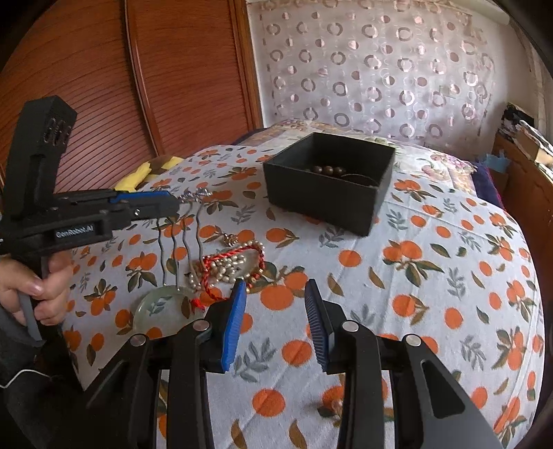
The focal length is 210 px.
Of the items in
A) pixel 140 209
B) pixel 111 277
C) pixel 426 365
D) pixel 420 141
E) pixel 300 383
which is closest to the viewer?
pixel 426 365

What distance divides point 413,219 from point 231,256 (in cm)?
21.0

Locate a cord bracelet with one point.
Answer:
(205,277)

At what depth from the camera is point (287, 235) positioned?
0.723 feet

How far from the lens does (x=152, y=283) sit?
0.190m

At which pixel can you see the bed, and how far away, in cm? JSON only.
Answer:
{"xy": [415, 276], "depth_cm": 16.0}

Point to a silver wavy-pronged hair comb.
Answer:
[197, 194]

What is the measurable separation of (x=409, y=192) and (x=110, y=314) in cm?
39.8

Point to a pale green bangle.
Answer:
[162, 307]

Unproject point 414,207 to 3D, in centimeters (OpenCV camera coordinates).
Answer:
(17.7, -3.4, 22.9)

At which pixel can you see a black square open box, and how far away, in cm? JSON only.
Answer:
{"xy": [328, 193], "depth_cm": 19.8}

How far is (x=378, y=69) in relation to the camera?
1.290 meters

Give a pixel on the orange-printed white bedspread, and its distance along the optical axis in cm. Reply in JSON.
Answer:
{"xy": [432, 276], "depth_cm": 15.5}

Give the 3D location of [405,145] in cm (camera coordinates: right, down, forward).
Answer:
(77.7, -52.6, 102.5)

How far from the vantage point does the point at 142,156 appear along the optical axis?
0.767m

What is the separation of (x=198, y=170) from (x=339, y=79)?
190.7 centimetres

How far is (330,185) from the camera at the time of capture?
7.48 inches

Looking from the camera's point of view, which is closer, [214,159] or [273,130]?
[214,159]

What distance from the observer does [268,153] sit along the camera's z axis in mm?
391

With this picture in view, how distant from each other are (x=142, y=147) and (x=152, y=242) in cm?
77.4

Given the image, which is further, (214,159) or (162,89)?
(162,89)

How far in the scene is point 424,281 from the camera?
0.154 m

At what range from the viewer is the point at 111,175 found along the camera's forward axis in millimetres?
659
